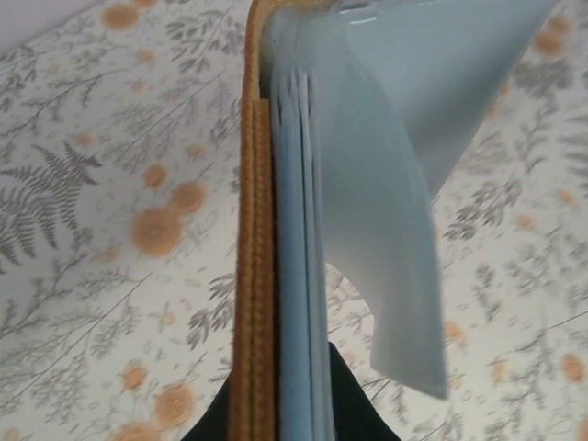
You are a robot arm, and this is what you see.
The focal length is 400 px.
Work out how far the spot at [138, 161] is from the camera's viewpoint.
37 cm
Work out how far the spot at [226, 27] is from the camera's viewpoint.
45 cm
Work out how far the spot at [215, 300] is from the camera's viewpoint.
33 cm
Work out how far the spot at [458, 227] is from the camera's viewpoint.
38 cm
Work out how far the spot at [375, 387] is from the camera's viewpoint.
32 cm
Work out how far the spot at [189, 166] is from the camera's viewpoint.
37 cm
